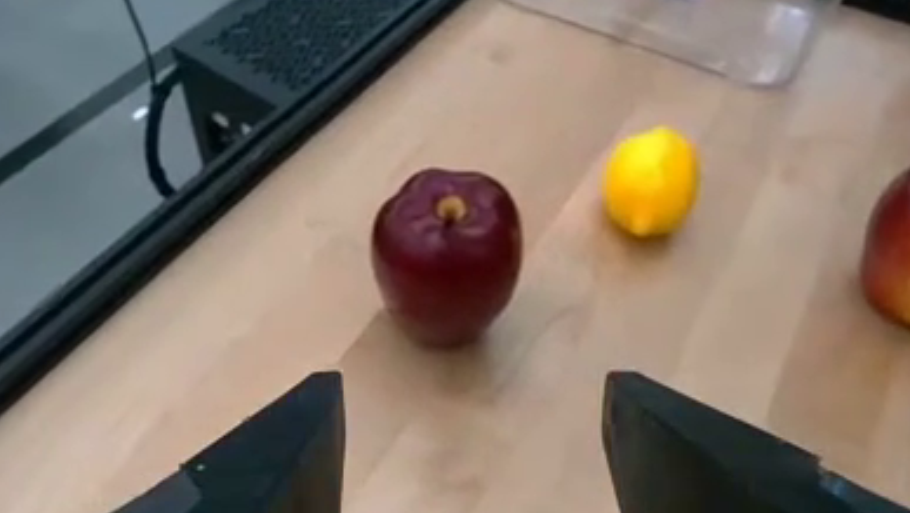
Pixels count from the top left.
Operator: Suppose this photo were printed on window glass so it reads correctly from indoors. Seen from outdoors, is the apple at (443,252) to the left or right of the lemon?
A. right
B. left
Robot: A.
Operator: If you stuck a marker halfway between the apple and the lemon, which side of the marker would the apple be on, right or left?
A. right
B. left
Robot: B.
